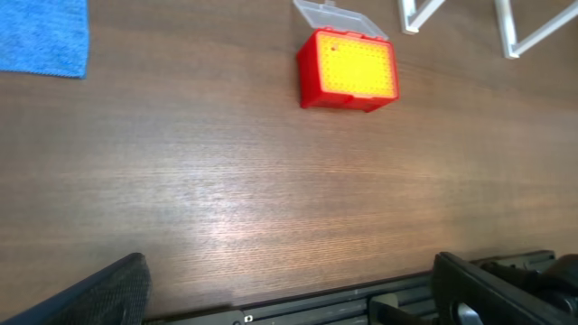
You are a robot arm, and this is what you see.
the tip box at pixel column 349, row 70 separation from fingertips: 0.324 m
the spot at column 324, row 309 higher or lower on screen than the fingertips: lower
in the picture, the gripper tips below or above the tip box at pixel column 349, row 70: below
